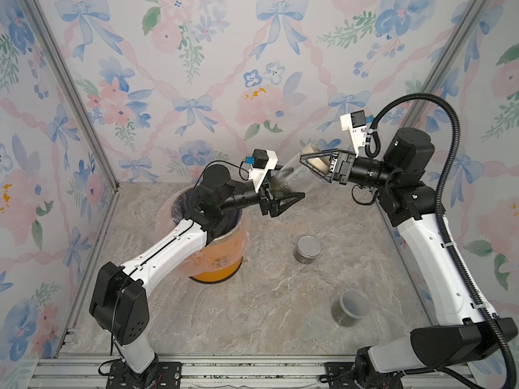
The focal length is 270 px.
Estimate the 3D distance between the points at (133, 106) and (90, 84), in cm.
14.8
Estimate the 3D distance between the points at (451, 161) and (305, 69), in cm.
60.2
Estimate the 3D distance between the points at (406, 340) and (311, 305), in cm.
37.6
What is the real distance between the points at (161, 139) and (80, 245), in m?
0.507
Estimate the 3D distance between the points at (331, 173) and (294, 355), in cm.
58.3
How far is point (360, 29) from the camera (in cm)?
80.2
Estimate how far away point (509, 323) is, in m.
0.401
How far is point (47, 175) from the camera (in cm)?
82.5
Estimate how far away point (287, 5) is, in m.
0.765
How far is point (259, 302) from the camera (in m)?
0.892
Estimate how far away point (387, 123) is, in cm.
103.2
